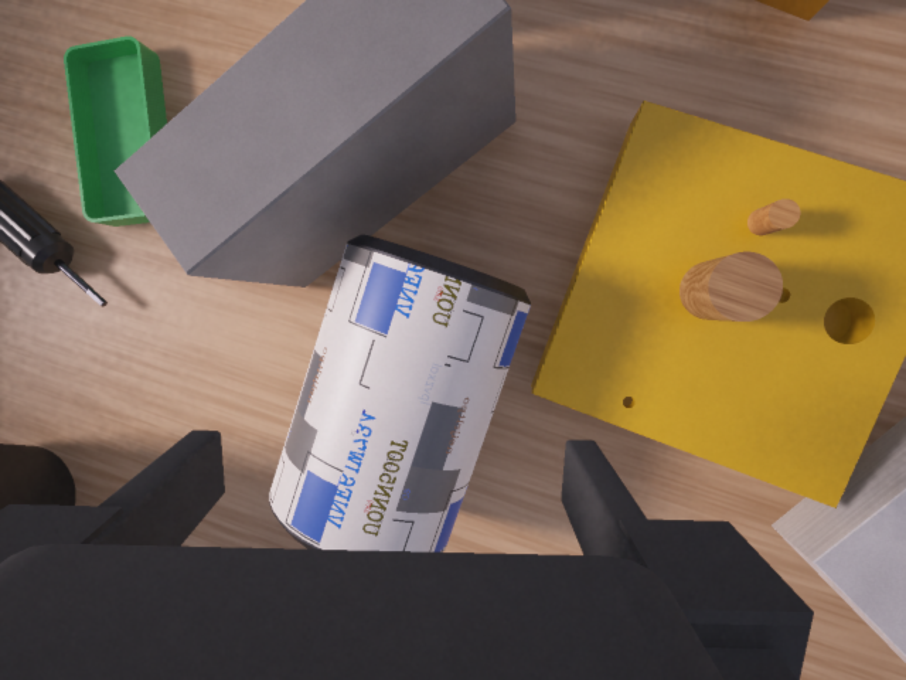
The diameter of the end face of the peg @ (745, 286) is 23 millimetres.
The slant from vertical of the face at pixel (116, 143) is 90 deg.
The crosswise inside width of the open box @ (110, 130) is 37 millimetres.
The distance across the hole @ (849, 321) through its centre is 18 millimetres.
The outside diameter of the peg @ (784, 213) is 10 millimetres.
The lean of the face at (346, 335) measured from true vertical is 60 deg.
